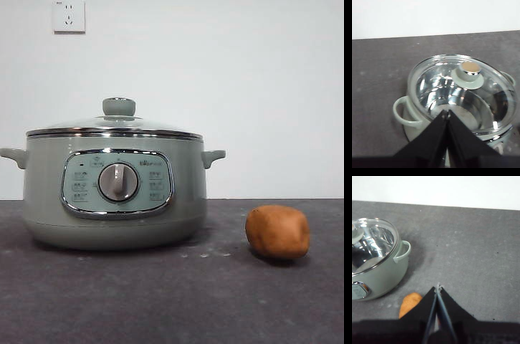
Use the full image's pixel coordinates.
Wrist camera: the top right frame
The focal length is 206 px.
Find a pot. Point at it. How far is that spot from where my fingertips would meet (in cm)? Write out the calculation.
Where the fingertips would meet: pixel (446, 116), depth ≈ 13.3 cm
Pot: pixel (457, 102), depth ≈ 56.6 cm
Forward = object depth − fingertip depth = 56.6 − 13.3 = 43.3 cm
Right of the fingertips ≈ 2.9 cm
Down from the fingertips ≈ 4.8 cm
Total distance = √(forward² + right² + down²) = √(43.3² + 2.9² + 4.8²) = 43.7 cm
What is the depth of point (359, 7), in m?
0.696
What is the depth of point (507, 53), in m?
0.877
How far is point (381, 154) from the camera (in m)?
0.443
